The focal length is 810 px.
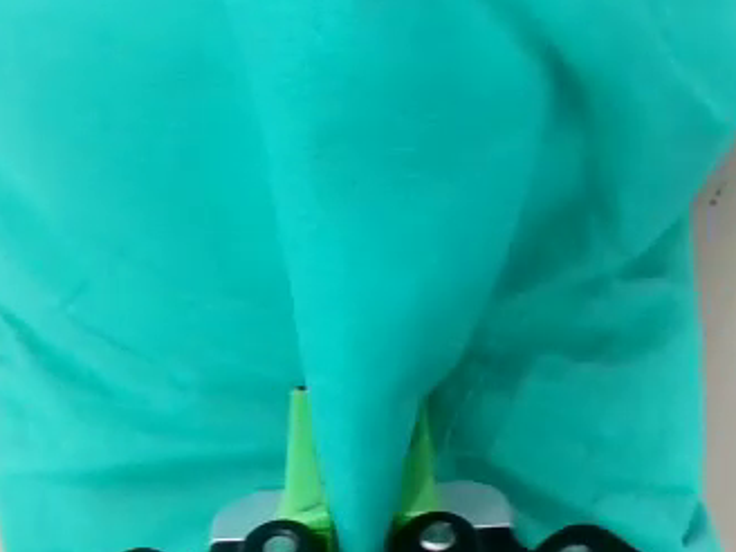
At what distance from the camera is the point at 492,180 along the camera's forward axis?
0.117 metres

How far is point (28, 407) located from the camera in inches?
7.69

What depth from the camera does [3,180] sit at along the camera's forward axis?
0.485 feet

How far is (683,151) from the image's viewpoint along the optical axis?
12.8 centimetres

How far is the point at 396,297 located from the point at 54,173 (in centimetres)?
7.0

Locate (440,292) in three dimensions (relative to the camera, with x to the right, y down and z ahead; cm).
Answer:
(1.0, 0.2, 11.7)

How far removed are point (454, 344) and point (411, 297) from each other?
0.011m

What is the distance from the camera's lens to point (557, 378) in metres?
0.154

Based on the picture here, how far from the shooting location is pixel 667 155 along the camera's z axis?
12.9 centimetres

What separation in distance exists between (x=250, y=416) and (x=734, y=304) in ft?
0.369

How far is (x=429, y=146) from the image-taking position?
112 millimetres

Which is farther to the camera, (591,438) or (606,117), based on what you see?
(591,438)

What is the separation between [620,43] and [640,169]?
0.023 metres

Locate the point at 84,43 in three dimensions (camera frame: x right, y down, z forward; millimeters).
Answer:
(-47, -38, 127)

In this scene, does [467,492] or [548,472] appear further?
[548,472]

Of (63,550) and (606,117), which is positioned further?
(63,550)

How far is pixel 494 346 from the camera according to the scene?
0.495ft

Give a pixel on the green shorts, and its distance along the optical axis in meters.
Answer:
[342,153], 0.110 meters
